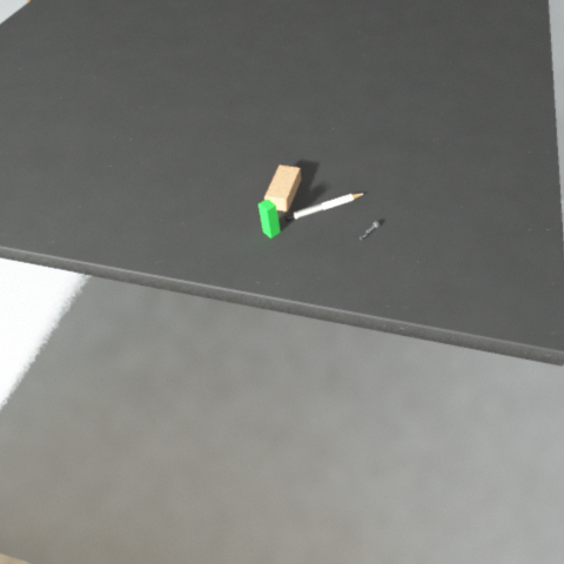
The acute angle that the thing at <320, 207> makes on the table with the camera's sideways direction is 20°.
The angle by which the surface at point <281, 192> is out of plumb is 89°.
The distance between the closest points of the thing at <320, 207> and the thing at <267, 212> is 18 mm.
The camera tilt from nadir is 38°.
